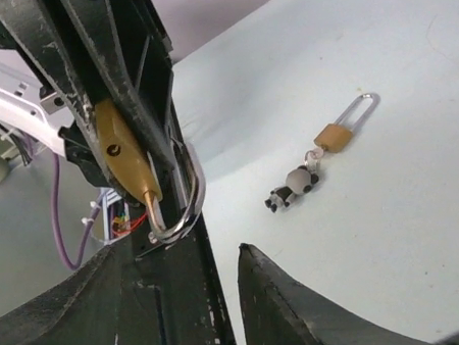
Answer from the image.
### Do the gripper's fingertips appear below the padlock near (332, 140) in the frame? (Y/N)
Y

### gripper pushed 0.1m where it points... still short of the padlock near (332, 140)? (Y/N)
Y

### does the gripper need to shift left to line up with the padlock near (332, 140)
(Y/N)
N

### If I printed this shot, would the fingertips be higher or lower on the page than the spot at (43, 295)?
higher

